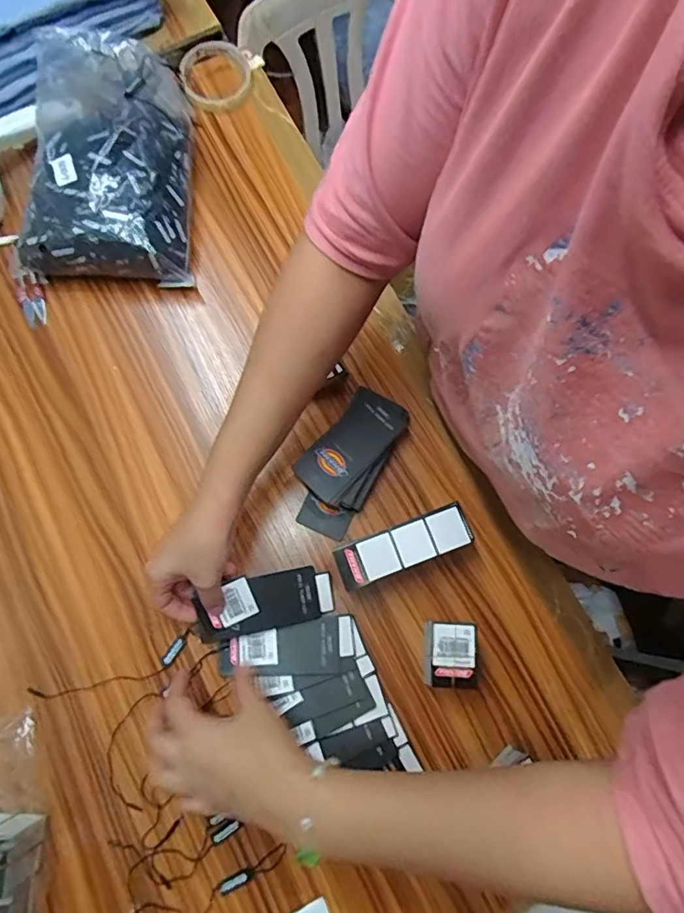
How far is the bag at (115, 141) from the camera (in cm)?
54.7
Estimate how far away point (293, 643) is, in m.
0.47
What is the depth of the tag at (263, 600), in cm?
47.2
